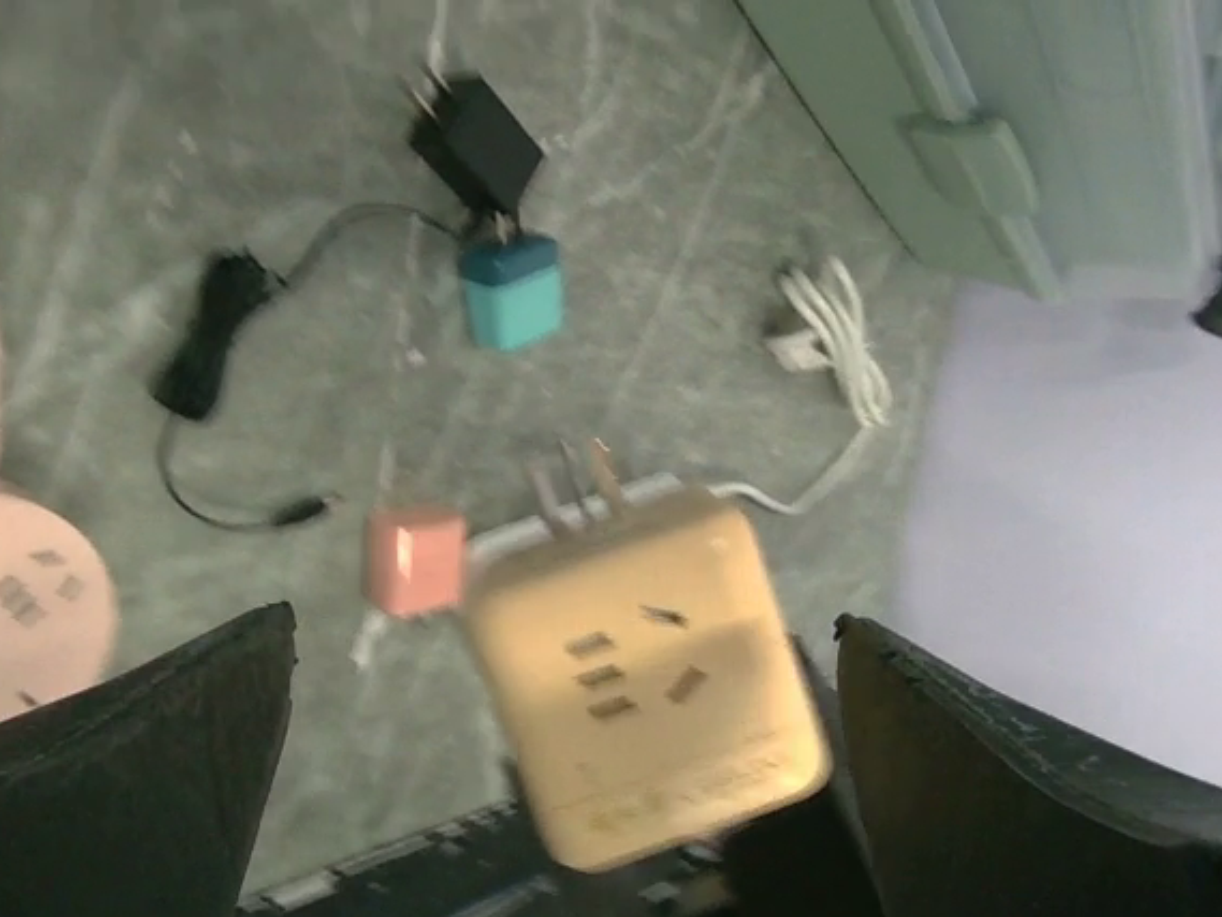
### How far should the jaws open to grab the tan plug adapter in cm? Answer in a sentence.
The physical width of the tan plug adapter comes out to 5.4cm.

### How far should the jaws open to grab the teal charger in cm? Answer in a sentence.
The physical width of the teal charger comes out to 4.4cm.

### Give me the direct distance from the tan plug adapter near (x=626, y=623) to the teal charger near (x=512, y=278). (Unit: cm) Answer in a sentence.
Between the tan plug adapter near (x=626, y=623) and the teal charger near (x=512, y=278), the distance is 27.8cm.

### Tell me: the tan plug adapter or the teal charger, which is nearer the camera? Answer in a sentence.
Of the tan plug adapter and the teal charger, the one in front from the camera's view is the tan plug adapter.

